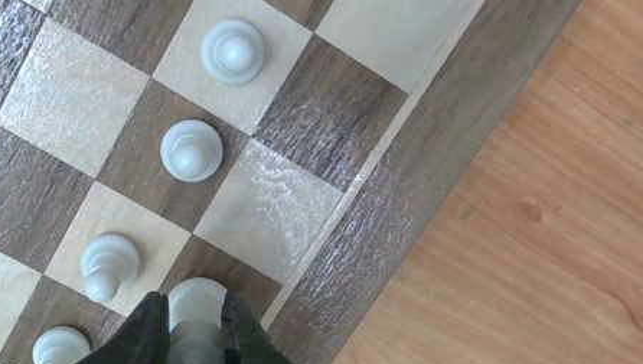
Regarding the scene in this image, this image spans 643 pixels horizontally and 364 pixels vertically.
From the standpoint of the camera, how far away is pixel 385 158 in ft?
0.561

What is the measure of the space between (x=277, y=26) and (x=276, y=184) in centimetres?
4.0

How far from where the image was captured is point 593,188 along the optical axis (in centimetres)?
21.2

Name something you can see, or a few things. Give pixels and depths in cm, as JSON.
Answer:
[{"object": "board", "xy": [431, 145], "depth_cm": 17.3}]

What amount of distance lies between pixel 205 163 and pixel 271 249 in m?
0.031

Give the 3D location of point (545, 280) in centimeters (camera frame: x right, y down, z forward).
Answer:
(7.2, 3.3, 21.5)

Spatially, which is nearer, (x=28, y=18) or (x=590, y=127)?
(x=28, y=18)

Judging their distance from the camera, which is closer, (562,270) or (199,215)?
(199,215)

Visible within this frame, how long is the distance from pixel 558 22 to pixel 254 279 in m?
0.103

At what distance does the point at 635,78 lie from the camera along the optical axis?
207 mm

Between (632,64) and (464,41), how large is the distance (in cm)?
6.7

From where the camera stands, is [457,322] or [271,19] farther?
[457,322]

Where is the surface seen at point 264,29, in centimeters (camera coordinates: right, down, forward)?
(-1.5, -3.8, 15.8)

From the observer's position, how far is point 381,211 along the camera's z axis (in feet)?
0.570

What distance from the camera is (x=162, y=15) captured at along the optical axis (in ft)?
0.499

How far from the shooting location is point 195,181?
158 millimetres

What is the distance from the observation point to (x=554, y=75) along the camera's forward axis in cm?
20.2

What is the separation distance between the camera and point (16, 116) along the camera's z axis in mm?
149
